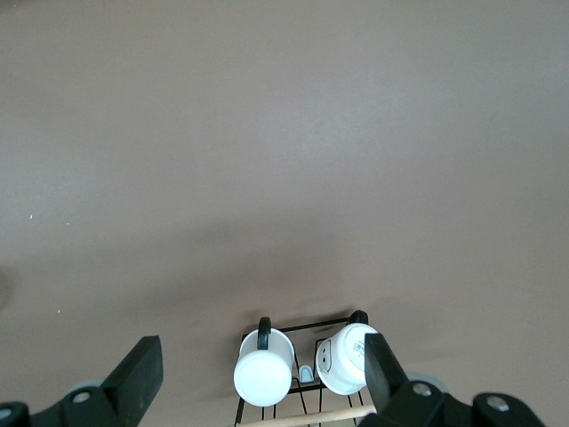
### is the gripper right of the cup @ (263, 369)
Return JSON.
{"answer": true}

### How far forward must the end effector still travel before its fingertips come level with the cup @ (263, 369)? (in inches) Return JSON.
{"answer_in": 12.5}

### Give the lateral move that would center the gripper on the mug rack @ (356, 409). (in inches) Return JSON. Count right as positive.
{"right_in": 4.8}

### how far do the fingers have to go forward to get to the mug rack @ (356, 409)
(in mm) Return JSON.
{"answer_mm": 330}

